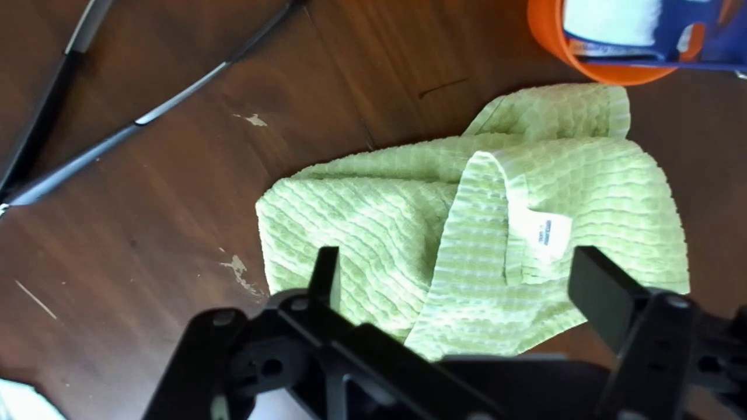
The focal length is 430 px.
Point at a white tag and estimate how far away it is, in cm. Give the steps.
Location: (543, 228)
Edges: (519, 231), (569, 239)
Size in the image = sqrt((569 - 519)**2 + (239 - 231)**2) = 51 px
Physical size ~ 2.8 cm
Distance = focal length * physical size / size in the image = 430 * 2.8 / 51 = 23.6 cm
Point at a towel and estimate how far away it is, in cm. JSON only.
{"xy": [457, 214], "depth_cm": 26.2}
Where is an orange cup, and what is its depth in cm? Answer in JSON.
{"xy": [628, 76], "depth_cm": 19.8}
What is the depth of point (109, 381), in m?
0.402
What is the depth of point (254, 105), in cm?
29.6
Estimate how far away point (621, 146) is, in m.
0.241
